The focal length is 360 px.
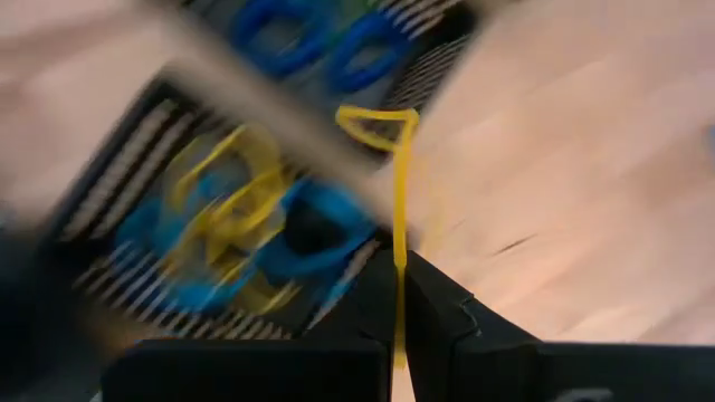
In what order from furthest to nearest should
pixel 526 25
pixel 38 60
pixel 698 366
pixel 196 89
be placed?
pixel 526 25 > pixel 38 60 > pixel 196 89 > pixel 698 366

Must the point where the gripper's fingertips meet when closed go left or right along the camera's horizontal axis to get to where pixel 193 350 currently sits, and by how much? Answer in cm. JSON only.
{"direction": "left", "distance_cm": 2.6}

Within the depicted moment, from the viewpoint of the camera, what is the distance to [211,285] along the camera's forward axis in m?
0.21

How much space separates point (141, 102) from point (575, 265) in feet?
1.05

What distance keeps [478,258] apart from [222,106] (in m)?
0.20

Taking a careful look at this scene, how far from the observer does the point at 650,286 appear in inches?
12.35

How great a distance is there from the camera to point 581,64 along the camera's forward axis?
0.28 m

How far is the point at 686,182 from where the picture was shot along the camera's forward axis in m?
0.31

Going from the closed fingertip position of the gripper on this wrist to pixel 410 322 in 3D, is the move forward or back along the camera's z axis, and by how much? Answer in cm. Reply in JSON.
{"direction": "back", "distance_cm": 2.4}

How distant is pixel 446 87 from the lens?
0.26 meters

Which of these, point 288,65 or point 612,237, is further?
point 612,237

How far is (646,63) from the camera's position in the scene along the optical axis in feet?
0.96

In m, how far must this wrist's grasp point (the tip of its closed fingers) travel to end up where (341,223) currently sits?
0.09

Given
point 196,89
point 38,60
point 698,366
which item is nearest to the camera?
point 698,366

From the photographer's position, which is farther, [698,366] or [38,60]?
[38,60]

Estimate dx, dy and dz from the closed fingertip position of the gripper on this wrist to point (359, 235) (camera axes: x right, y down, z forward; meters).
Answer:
(-0.011, -0.001, 0.101)

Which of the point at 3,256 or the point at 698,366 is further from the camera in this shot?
the point at 3,256

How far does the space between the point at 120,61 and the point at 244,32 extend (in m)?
0.07

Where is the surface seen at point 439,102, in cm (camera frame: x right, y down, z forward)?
(5.6, -7.2, 25.5)

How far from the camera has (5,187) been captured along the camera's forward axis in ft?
0.66

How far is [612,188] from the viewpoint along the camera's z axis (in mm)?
296

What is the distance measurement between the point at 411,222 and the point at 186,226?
0.15 metres

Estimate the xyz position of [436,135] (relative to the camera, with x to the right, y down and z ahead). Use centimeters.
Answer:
(5.4, -4.9, 25.7)

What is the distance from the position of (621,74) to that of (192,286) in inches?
13.90

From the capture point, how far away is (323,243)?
20.9cm

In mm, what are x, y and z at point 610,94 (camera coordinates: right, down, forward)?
(201, -89, 288)

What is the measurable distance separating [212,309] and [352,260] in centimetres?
8.6
